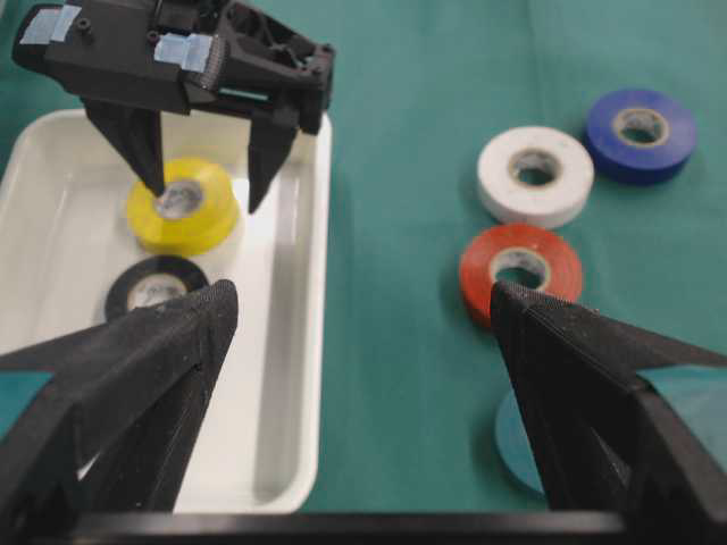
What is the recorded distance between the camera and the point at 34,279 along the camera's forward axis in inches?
19.11

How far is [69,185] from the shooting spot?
0.532 metres

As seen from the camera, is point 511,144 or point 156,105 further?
point 511,144

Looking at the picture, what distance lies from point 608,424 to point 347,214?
1.313 ft

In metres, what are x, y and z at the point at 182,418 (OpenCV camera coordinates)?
(-0.032, 0.028, 0.135)

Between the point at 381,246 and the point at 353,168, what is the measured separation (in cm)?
7.1

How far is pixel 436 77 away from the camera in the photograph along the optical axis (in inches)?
22.16

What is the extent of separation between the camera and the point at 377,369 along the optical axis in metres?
0.436

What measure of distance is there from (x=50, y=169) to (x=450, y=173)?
28.9 cm

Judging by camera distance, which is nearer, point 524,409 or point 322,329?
point 524,409

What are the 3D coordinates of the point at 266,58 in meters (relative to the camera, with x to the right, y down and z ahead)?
(-0.042, -0.102, 0.351)

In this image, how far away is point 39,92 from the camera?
1.940ft

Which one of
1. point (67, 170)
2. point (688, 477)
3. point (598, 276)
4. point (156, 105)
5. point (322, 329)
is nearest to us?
point (688, 477)

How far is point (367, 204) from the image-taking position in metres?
0.503

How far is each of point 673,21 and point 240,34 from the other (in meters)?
0.402

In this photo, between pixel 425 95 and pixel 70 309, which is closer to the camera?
pixel 70 309

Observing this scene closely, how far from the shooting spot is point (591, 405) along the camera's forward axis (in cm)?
11.1

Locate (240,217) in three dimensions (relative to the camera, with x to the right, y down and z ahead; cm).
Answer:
(-7.9, -3.5, 50.5)

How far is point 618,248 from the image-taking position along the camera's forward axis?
0.469 meters

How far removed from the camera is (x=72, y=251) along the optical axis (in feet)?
1.640

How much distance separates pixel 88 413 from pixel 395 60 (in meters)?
0.522

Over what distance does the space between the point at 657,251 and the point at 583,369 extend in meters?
0.387

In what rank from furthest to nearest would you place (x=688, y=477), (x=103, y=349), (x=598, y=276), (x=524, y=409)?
(x=598, y=276)
(x=524, y=409)
(x=103, y=349)
(x=688, y=477)
